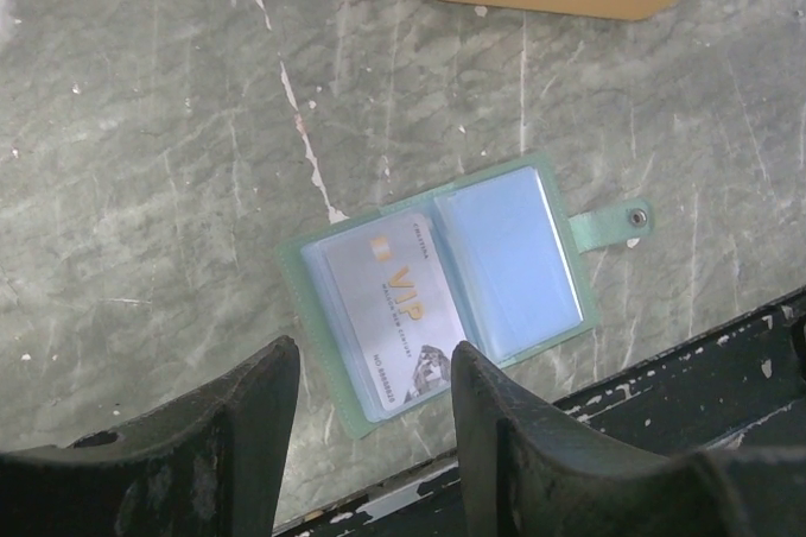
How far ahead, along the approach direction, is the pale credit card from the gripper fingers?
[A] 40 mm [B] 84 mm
[B] 84 mm
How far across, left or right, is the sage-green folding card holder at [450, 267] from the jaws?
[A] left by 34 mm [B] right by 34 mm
[B] right by 34 mm
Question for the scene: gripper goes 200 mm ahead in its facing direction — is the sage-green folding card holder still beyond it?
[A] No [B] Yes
[A] No
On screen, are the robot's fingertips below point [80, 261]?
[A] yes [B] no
[A] yes
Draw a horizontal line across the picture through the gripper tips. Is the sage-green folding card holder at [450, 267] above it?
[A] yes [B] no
[A] yes
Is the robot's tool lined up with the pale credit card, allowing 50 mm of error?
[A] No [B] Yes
[A] No
